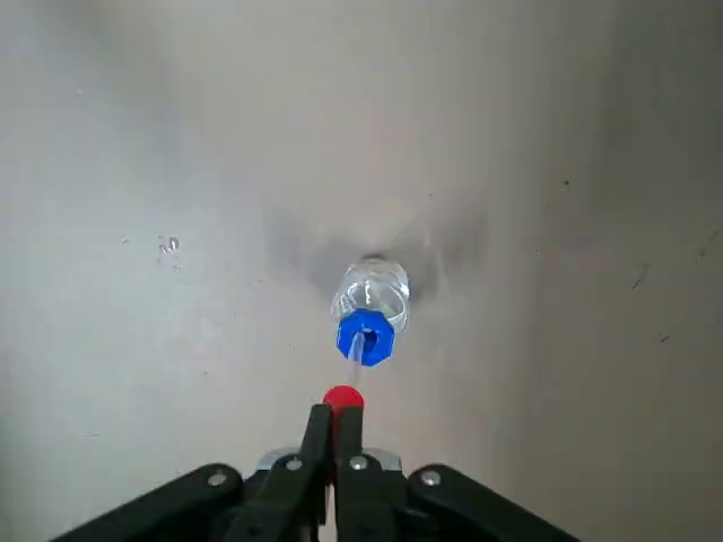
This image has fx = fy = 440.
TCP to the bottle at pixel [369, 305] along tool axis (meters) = 0.129
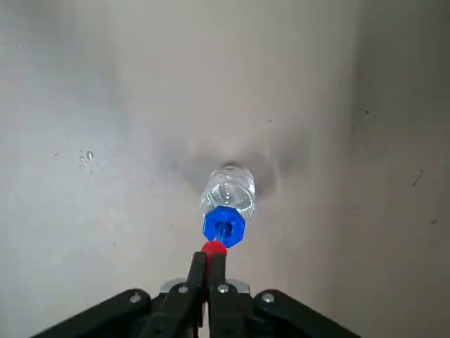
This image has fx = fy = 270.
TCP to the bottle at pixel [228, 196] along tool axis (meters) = 0.102
